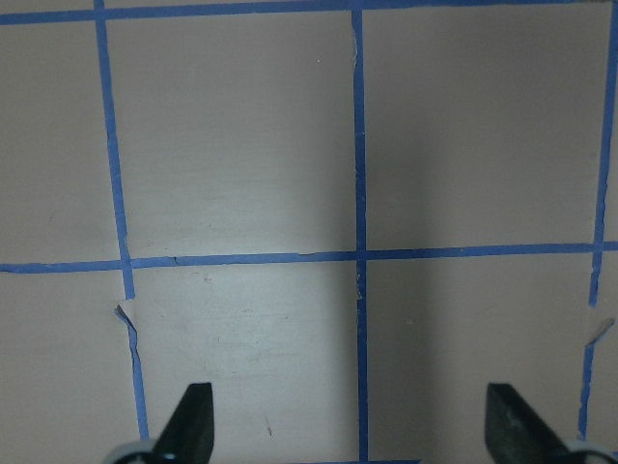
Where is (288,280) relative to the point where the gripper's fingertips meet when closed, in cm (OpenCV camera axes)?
(-3.7, -0.9, 30.5)

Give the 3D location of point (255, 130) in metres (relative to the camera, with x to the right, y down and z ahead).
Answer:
(-0.055, -0.100, 0.438)

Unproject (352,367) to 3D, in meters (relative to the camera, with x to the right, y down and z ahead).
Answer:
(0.044, 0.144, 0.483)

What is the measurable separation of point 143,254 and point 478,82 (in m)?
0.374

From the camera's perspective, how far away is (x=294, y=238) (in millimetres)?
457

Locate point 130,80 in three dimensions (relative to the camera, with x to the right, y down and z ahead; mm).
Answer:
(-174, -147, 430)

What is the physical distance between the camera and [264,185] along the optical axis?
1.468 ft

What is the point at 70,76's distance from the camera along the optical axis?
42.9cm

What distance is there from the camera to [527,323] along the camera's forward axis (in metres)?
0.474

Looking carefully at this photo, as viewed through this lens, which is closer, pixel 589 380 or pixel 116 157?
pixel 116 157

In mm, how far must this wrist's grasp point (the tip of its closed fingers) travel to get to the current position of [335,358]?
329

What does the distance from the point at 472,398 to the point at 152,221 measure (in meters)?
0.390

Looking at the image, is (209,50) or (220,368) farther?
(220,368)

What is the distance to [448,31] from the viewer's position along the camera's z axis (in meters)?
0.422

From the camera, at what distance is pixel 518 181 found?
1.468 ft

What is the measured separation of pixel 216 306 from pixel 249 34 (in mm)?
272

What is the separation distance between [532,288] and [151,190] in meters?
0.404

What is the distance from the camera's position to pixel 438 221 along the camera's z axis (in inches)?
17.89

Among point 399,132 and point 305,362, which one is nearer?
point 399,132

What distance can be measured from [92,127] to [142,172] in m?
0.064

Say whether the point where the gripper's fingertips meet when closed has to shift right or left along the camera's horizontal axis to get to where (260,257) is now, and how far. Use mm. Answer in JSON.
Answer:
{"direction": "left", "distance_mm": 65}

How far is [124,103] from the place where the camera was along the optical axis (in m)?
0.434

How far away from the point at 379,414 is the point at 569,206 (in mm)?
295

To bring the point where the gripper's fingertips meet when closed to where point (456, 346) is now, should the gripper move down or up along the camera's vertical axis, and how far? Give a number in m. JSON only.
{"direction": "down", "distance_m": 0.063}

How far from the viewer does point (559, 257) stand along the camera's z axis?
461 mm
